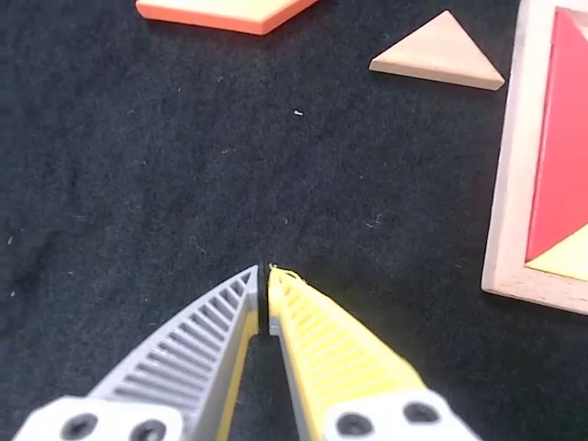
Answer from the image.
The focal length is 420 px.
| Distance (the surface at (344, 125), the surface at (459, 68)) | 4.8 cm |
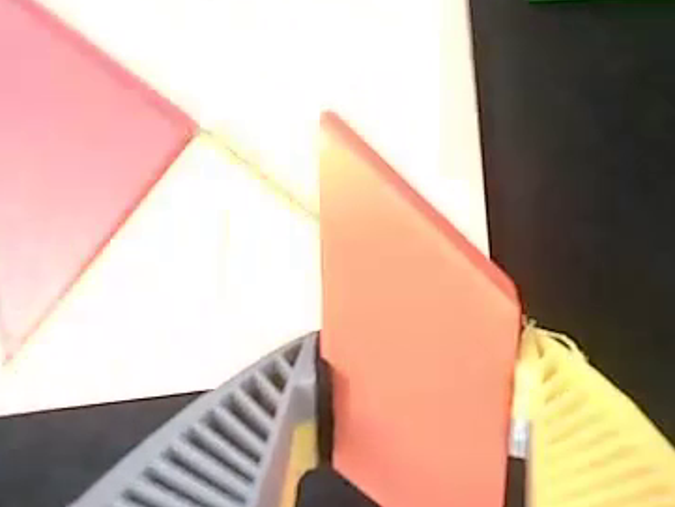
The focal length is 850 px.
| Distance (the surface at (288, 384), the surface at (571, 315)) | 10.8 cm |
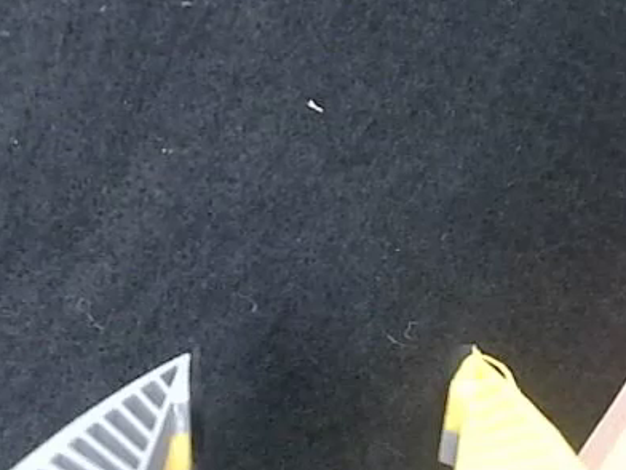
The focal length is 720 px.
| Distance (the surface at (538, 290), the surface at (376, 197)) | 4.0 cm |
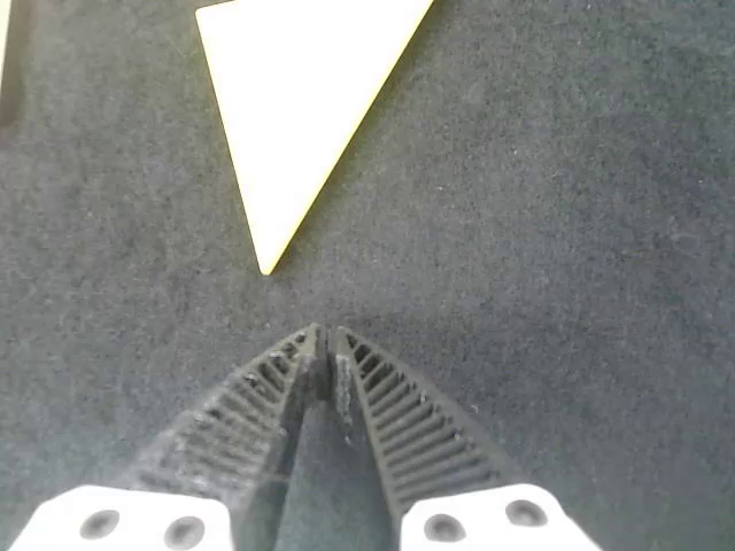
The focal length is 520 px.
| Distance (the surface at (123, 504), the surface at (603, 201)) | 13.0 cm |
